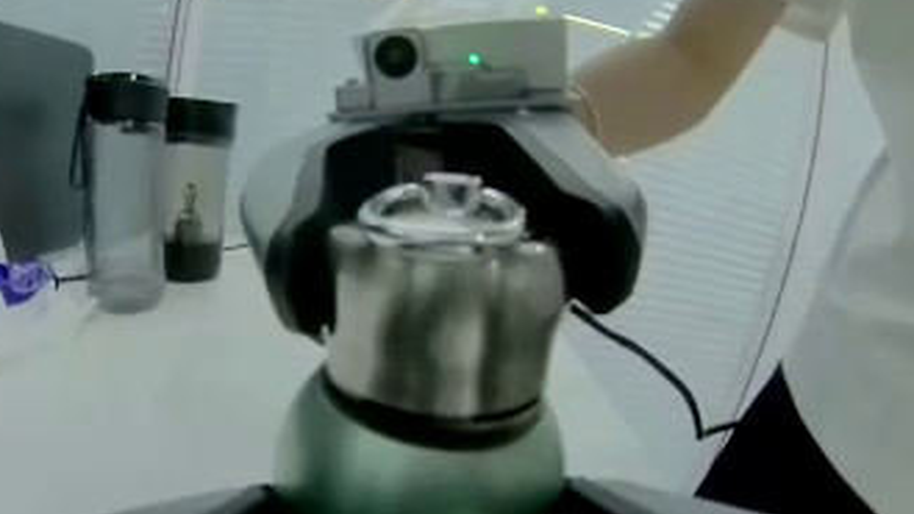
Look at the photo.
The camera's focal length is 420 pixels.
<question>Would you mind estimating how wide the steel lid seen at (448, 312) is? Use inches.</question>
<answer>1.8 in</answer>
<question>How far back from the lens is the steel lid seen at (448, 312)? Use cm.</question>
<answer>7.4 cm</answer>
